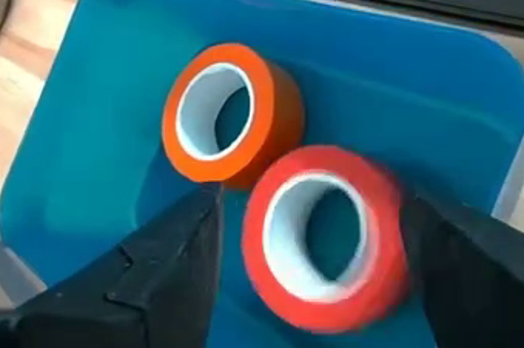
To aim the arm at the red roll located at <322, 236>, jog it 1.0 cm to the right and 5.9 cm down.
To aim the arm at the blue tray located at <125, 39>, jog it 7.7 cm to the left and 0.8 cm up.
Relative to the gripper, the orange roll located at <228, 114> is on the left.
Moving straight along its axis, the tool tip reaches the level of the red roll located at <322, 236> after 7.1 cm.
